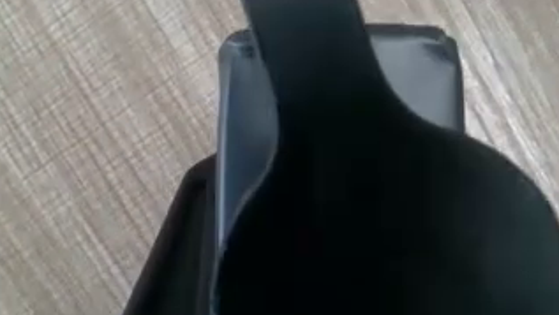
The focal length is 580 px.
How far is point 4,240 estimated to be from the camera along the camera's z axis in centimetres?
17.1

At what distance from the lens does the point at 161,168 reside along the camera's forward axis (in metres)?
0.170

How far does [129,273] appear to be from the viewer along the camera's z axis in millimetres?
170

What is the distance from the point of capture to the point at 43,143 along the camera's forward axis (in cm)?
17.0

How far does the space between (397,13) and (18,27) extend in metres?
0.110

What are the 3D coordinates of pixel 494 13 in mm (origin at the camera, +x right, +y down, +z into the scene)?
(61, -41, 168)

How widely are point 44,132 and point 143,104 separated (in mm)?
31

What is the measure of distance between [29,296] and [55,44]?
0.249 feet

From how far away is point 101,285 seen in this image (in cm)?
17.0

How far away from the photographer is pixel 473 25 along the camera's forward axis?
16.9 centimetres

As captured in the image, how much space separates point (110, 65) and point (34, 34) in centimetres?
2.4

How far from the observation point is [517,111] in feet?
0.553

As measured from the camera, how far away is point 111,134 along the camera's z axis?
0.557ft

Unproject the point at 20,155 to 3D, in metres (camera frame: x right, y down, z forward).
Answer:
(-0.077, 0.000, 0.170)

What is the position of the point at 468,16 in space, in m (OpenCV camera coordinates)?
(0.054, -0.040, 0.169)

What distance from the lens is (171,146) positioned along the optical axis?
0.170 metres
